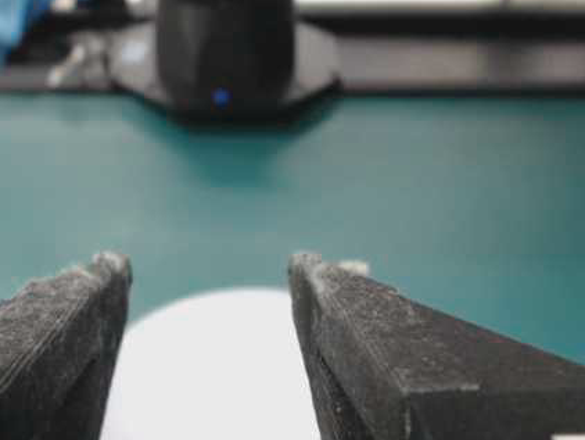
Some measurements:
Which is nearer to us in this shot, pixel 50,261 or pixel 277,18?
Pixel 50,261, it seems.
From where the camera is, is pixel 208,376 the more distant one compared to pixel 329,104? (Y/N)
N
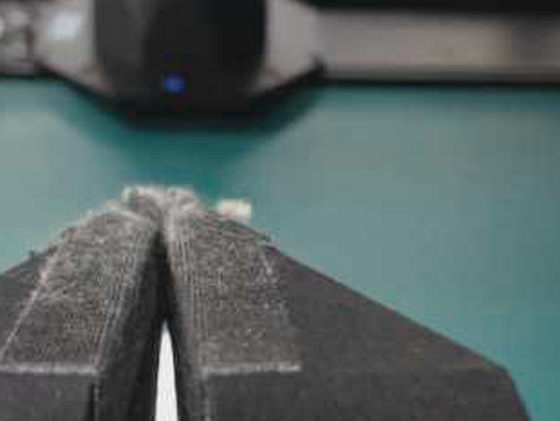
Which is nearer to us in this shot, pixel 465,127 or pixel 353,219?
Pixel 353,219, it seems.
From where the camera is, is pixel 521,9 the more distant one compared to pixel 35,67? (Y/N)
Y
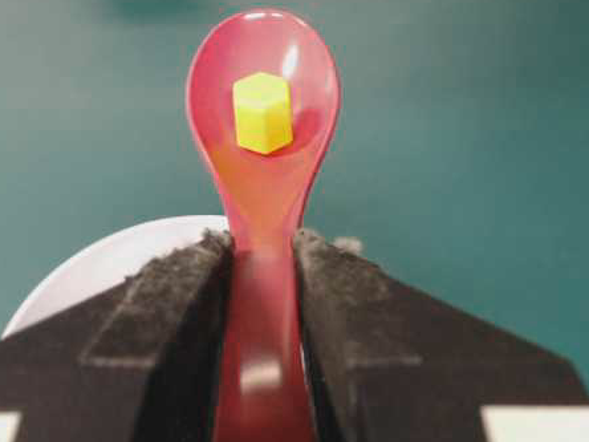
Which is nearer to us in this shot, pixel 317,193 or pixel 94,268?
Pixel 94,268, it seems.
